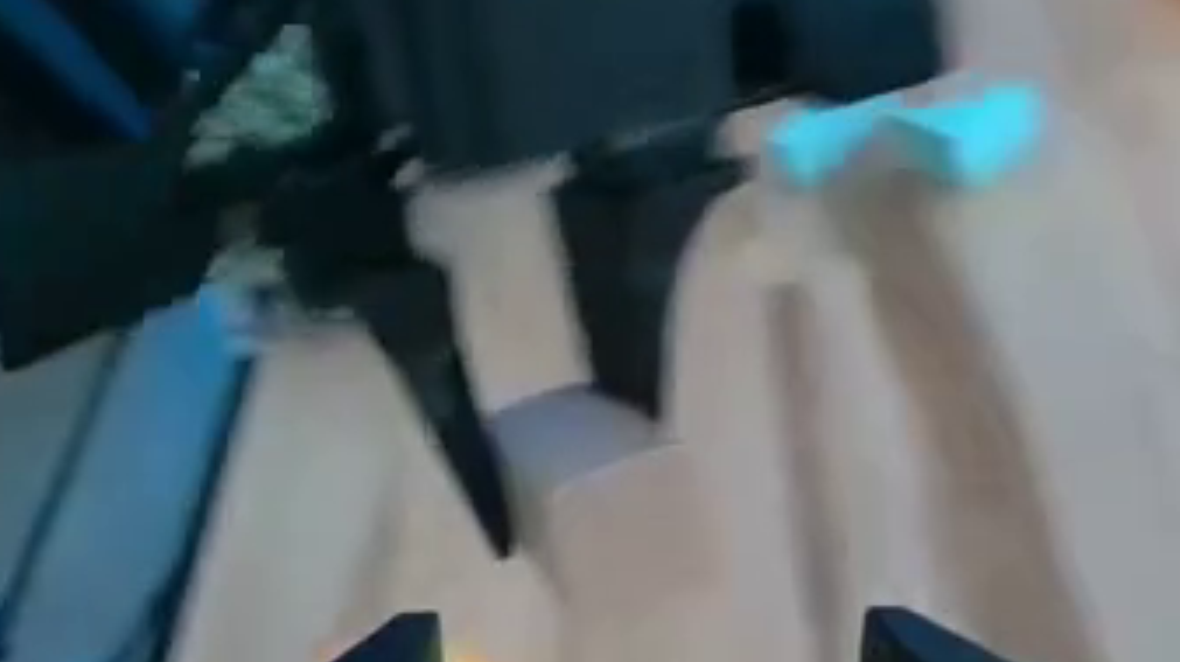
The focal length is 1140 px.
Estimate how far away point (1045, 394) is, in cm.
41.1
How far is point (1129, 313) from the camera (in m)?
0.414
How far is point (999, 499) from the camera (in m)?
0.393
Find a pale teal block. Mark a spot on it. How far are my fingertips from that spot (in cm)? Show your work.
Where the fingertips would meet: at (665, 658), depth: about 10.9 cm
Pale teal block: at (968, 138), depth: about 48.1 cm
Ahead = object depth - fingertip depth = 48.1 - 10.9 = 37.2 cm
Right of the fingertips: about 16.5 cm
Down from the fingertips: about -15.7 cm
Distance = sqrt(ahead^2 + right^2 + down^2) = sqrt(37.2^2 + 16.5^2 + (-15.7)^2) = 43.6 cm
